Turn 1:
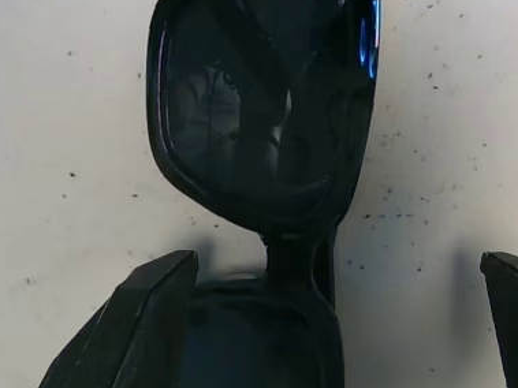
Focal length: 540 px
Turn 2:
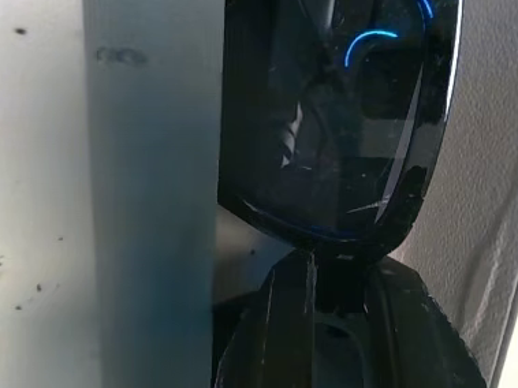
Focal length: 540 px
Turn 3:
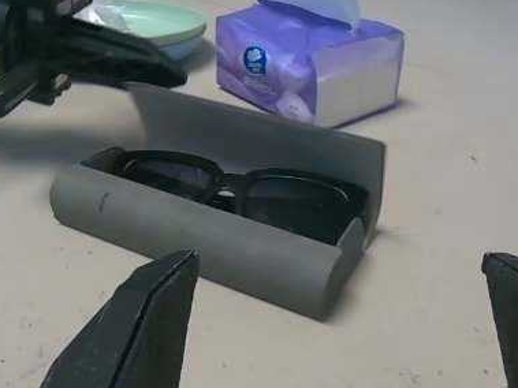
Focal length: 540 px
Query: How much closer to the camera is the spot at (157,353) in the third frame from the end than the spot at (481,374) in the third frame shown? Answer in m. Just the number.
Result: 0.107
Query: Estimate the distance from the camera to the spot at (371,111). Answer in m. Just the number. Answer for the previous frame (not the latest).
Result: 0.106
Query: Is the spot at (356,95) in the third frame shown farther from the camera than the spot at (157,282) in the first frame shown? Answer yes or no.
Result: Yes
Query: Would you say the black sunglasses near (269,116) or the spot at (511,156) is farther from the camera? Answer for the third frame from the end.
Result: spot at (511,156)
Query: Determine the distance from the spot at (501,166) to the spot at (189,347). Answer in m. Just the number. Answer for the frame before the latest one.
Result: 0.076
